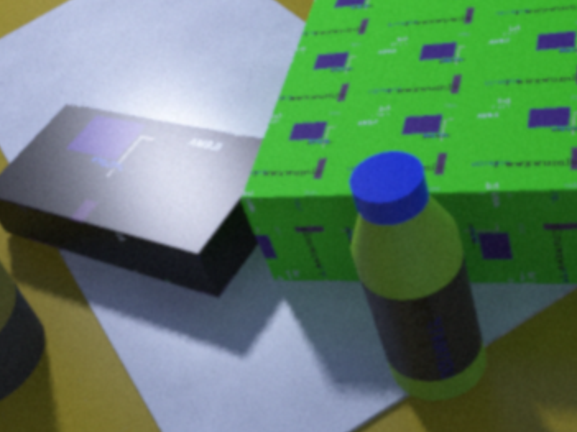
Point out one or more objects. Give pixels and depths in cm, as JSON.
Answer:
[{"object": "box", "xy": [133, 196], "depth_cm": 57.6}, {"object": "bottle", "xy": [415, 280], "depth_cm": 41.1}]

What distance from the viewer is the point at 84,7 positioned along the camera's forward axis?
0.844 m

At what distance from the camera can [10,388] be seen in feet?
1.782

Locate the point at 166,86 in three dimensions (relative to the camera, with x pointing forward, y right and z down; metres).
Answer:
(0.719, -0.090, -0.096)

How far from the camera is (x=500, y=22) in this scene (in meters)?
0.553

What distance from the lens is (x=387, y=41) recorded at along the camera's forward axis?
569mm

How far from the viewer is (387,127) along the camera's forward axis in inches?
20.30

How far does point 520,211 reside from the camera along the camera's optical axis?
468 millimetres

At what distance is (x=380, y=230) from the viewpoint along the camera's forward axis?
1.329 feet

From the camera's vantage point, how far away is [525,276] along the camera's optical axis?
0.500 metres
